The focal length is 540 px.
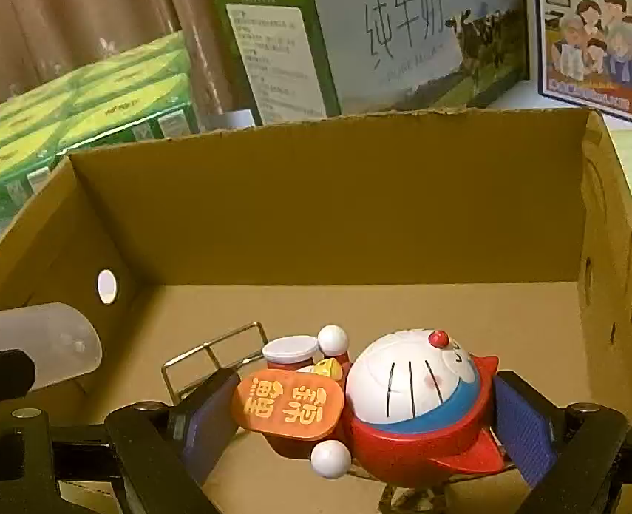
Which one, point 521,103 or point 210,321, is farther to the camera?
point 521,103

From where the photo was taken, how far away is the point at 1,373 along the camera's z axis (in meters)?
0.175

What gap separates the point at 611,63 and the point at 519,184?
9.71 inches

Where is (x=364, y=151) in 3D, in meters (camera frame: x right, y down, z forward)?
(0.026, -0.057, 0.296)

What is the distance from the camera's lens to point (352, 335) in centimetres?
34.6

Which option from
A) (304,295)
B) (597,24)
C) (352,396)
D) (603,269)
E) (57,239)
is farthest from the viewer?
(597,24)

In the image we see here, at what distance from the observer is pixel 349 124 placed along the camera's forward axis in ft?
0.941

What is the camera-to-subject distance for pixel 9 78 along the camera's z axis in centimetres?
153.4

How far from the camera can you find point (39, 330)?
217 millimetres

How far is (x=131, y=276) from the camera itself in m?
0.417

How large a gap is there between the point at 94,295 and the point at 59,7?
139.7 cm

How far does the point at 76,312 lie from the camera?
0.798 feet

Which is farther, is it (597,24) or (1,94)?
(1,94)

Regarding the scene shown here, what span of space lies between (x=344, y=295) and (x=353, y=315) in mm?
20

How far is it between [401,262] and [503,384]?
23.1cm

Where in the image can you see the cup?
[20,339]

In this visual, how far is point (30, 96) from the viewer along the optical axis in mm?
589

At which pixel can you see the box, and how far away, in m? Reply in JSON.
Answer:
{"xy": [338, 195], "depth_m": 0.322}

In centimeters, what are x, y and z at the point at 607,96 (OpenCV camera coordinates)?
(26.9, -15.0, 44.9)
